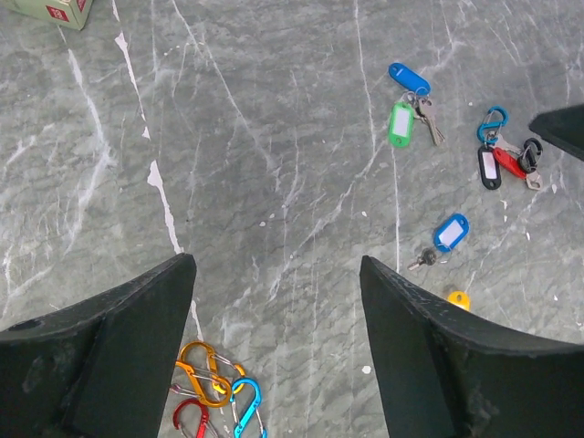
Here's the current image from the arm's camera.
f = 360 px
The real-world distance between point 82,35 and the black-tagged key at 489,167 is approximately 39.8cm.
The real-world distance between point 152,280 and point 432,82 is approximately 36.8cm.
The real-world distance between point 549,63 and point 274,178 is approximately 40.1cm.
The real-world distance between point 381,412 and point 46,404 is approximately 27.2cm.
From the viewpoint of this photo, the black-tagged key at 489,167 is 37.1cm away.
In camera coordinates, point 82,35 has a depth of 28.7cm.
From where the picture was taken, point 381,412 is about 28.4cm away.
Point 274,178 lies at roughly 30.5cm from the camera.
